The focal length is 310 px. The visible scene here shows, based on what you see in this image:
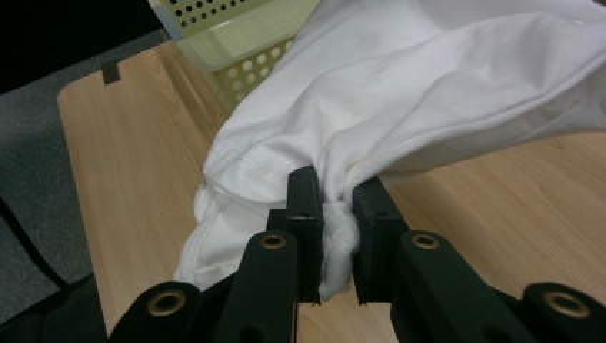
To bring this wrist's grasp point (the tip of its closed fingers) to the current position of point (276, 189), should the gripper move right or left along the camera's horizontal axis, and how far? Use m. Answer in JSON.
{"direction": "left", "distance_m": 0.017}

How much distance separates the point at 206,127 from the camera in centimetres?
34.1

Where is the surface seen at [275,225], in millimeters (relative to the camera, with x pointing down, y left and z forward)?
(14, 7, 83)

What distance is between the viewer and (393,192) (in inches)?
10.85

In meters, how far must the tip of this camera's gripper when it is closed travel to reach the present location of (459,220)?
0.19

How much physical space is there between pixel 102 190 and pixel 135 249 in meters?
0.08

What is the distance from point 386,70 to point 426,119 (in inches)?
1.41

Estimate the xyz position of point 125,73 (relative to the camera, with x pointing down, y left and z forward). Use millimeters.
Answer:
(-129, 235, 409)

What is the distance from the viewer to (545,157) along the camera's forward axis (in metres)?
0.28

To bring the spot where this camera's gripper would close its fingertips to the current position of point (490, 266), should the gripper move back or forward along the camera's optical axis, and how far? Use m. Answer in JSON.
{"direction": "forward", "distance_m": 0.121}

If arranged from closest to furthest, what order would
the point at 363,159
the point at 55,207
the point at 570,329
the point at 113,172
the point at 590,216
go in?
the point at 570,329
the point at 363,159
the point at 590,216
the point at 113,172
the point at 55,207

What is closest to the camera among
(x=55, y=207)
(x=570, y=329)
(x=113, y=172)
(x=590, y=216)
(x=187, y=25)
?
(x=570, y=329)

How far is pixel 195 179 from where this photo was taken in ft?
1.00

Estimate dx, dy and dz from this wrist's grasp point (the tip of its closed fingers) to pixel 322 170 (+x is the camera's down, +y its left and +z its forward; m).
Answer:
(-0.007, 0.002, -0.011)

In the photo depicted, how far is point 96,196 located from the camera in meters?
0.31

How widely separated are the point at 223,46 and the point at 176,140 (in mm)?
159

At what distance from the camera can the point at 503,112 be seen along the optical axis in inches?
3.66

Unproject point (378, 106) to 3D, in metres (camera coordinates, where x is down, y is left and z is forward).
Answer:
(-0.024, -0.028, 0.115)

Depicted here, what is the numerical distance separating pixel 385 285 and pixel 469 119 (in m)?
0.06

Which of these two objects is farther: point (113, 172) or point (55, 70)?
point (55, 70)

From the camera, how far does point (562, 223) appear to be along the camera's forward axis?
0.806 feet

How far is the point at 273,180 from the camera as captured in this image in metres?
0.11

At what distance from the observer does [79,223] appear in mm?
1010

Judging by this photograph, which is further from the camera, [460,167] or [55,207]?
[55,207]

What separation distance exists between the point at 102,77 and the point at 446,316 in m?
0.48

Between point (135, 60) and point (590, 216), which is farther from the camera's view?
point (135, 60)

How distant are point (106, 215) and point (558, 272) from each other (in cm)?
38.3
